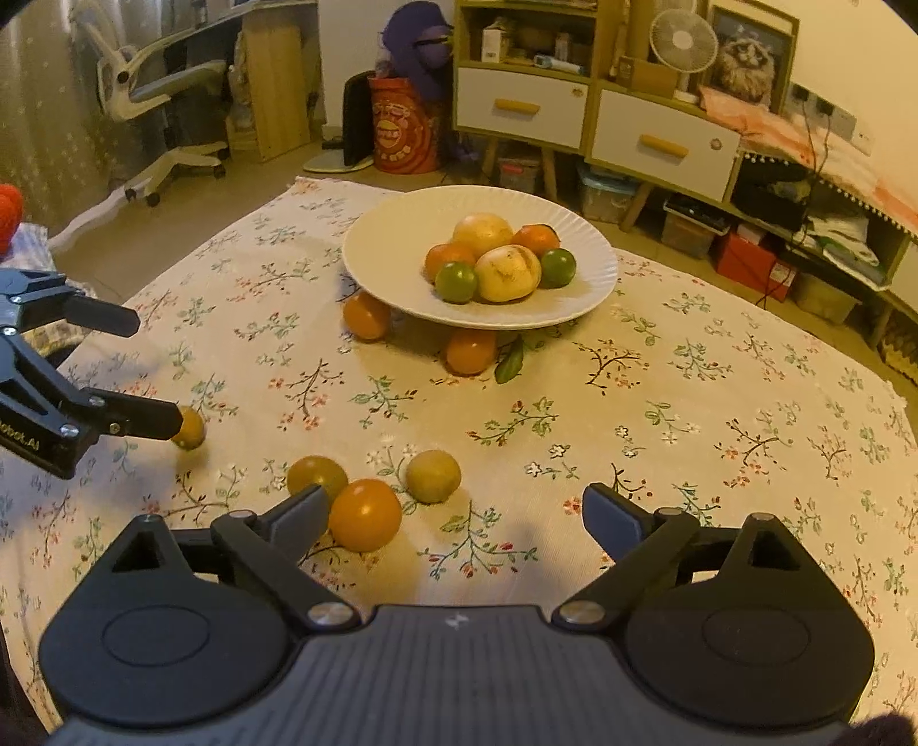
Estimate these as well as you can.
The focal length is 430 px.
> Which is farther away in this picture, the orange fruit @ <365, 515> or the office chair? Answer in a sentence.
The office chair is further.
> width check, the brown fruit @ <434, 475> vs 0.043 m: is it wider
No.
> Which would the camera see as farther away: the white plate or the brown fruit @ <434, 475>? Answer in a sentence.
The farther one is the white plate.
